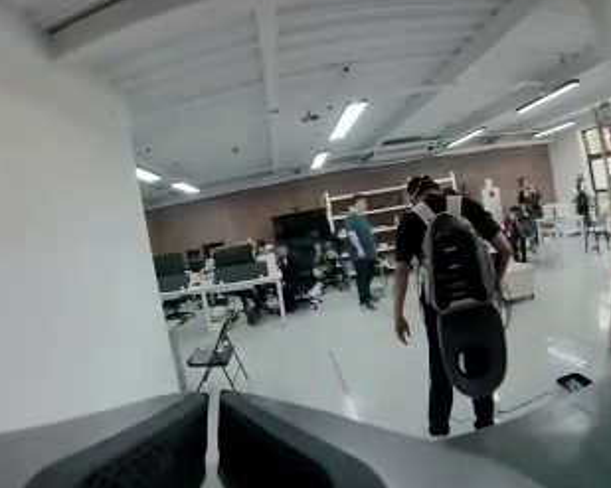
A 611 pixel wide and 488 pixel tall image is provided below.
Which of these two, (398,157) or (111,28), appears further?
(398,157)

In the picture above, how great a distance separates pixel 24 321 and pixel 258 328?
375.5 cm

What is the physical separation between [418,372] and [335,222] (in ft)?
11.392

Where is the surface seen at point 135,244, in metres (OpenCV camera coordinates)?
(-1.273, -0.003, 2.015)

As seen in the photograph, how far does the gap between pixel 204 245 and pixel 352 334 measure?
2.940 meters

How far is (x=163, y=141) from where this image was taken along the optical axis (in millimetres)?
3468

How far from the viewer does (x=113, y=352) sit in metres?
1.479

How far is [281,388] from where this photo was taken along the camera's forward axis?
2687 mm

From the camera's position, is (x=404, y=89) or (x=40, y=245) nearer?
(x=40, y=245)

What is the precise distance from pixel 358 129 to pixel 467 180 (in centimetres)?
242.9

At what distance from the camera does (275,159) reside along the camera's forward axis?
210.20 inches

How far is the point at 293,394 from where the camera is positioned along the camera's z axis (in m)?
2.574

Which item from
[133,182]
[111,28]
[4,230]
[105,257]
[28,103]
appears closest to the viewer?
[4,230]

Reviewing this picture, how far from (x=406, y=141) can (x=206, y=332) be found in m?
4.854

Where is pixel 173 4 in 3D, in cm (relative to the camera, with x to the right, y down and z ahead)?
(-60.2, -126.7, 121.2)

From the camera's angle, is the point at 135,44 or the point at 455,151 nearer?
the point at 135,44

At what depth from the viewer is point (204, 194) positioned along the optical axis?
527.8cm

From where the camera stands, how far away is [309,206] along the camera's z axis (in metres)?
5.476

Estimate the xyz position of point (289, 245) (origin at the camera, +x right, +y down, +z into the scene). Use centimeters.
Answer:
(-26.9, 3.4, 530.8)

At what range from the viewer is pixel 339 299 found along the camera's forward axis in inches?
217.49

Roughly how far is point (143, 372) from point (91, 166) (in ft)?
4.864

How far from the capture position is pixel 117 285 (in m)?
1.663

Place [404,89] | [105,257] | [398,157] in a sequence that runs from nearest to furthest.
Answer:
[105,257], [404,89], [398,157]
